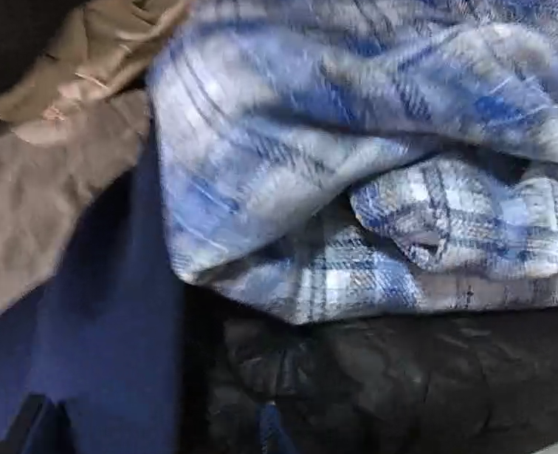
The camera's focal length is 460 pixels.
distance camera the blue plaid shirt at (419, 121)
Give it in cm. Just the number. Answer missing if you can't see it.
9.8
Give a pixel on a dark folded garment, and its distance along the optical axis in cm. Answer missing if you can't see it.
(456, 380), 11.5 cm
